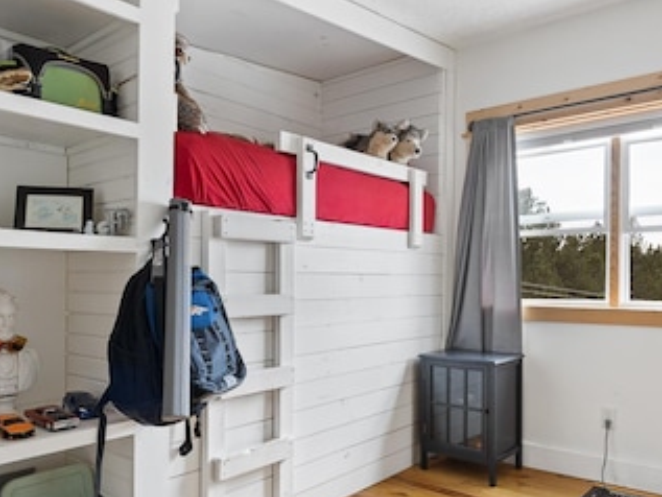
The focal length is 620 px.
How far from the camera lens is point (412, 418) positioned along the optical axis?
348cm

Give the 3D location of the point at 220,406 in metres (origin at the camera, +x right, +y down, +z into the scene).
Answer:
(-0.44, 0.63, 2.42)

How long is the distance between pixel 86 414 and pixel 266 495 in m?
0.89

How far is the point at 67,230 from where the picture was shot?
219 cm

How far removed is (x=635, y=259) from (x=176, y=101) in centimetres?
239

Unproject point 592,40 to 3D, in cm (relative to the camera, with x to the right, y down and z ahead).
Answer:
(138, -108, 330)

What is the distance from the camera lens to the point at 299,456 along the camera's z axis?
2.75m

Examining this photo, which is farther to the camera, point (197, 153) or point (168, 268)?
point (197, 153)

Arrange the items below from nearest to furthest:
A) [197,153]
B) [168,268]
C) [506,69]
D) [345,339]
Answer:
[168,268] < [197,153] < [345,339] < [506,69]

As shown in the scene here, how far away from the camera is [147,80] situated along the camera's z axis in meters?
2.21

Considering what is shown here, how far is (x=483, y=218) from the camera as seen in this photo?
3517mm

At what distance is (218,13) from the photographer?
318 cm

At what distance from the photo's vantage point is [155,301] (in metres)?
1.95

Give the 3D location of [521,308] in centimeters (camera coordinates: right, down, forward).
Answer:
(107, 34, 341)

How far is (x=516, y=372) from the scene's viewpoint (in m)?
3.37

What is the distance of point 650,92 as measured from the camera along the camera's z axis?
3.07 meters

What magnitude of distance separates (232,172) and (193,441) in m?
1.05

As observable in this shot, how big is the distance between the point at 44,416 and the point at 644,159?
299 cm

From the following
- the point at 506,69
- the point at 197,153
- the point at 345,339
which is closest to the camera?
the point at 197,153

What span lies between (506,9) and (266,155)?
1.61 meters

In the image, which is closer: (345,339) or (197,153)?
(197,153)

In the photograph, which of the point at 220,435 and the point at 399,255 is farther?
the point at 399,255

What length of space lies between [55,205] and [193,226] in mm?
470
